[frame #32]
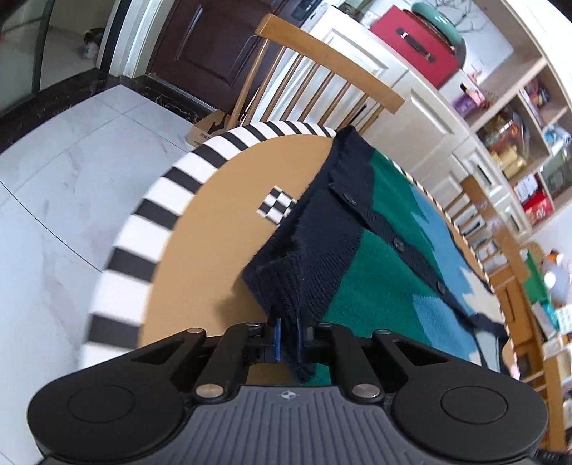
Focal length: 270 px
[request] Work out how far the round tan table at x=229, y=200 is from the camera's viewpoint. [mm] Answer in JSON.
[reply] {"answer_mm": 192}
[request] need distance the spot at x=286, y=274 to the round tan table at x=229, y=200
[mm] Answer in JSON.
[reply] {"answer_mm": 86}
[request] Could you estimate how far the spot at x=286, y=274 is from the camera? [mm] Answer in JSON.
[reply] {"answer_mm": 134}
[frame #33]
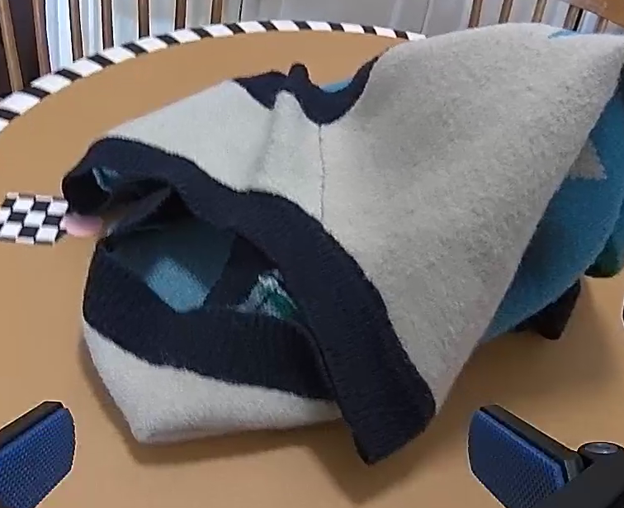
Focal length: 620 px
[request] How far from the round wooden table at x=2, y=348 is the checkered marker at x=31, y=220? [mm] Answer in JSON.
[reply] {"answer_mm": 113}
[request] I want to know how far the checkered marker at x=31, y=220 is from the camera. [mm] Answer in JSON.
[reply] {"answer_mm": 393}
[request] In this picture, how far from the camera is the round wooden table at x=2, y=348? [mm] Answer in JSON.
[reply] {"answer_mm": 311}
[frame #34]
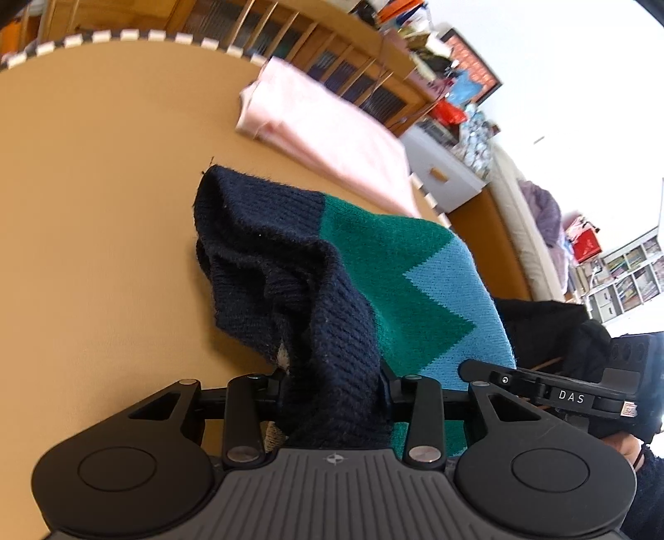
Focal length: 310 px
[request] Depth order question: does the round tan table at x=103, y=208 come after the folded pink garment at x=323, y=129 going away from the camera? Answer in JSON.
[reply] {"answer": false}
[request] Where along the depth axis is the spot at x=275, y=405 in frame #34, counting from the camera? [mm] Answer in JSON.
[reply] {"answer_mm": 98}
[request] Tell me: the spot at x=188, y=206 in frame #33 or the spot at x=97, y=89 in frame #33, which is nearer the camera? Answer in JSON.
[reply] {"answer": "spot at x=188, y=206 in frame #33"}
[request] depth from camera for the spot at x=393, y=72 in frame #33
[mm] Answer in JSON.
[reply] {"answer_mm": 372}
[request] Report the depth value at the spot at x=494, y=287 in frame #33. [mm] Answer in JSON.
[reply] {"answer_mm": 275}
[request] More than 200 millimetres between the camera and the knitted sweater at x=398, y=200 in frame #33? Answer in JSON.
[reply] {"answer": true}
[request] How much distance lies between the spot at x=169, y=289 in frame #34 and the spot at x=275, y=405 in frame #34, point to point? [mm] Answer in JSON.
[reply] {"answer_mm": 131}
